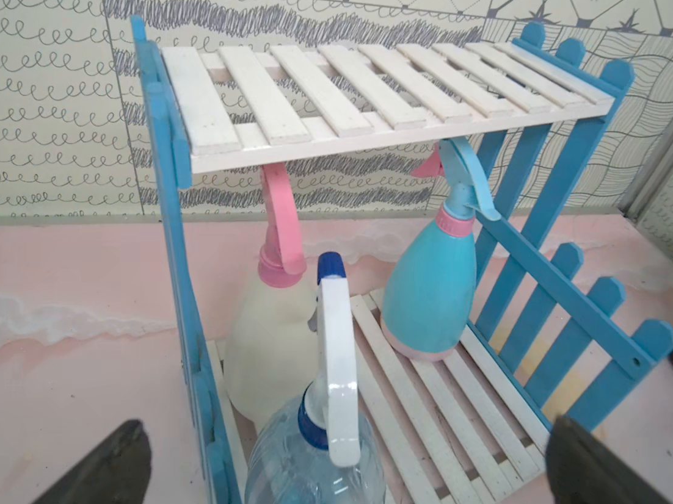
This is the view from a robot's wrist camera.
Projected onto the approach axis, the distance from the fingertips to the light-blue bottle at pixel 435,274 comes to 228 mm.
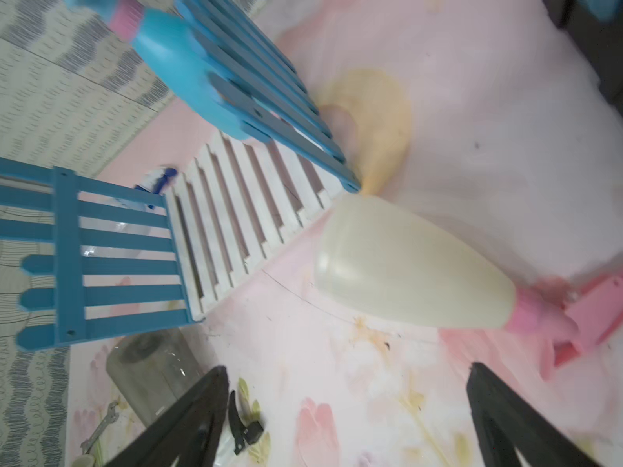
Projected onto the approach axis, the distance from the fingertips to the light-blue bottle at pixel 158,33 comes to 203 mm.
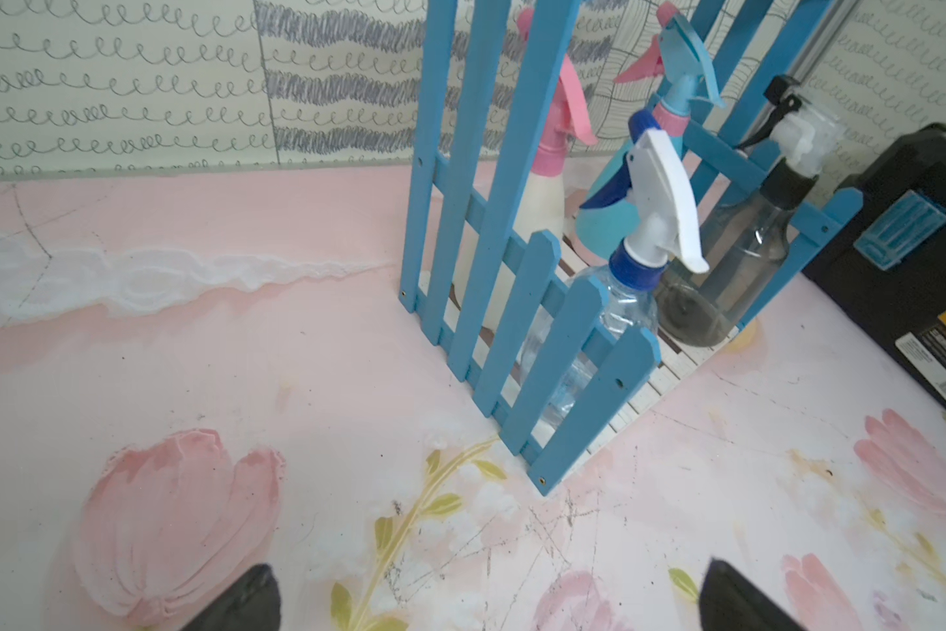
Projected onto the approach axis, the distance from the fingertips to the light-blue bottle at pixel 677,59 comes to 348 mm.
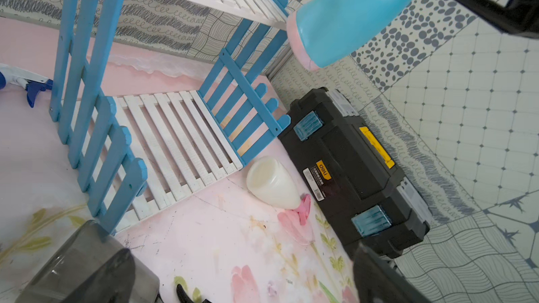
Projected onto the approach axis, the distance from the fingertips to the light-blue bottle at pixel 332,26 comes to 231 mm.
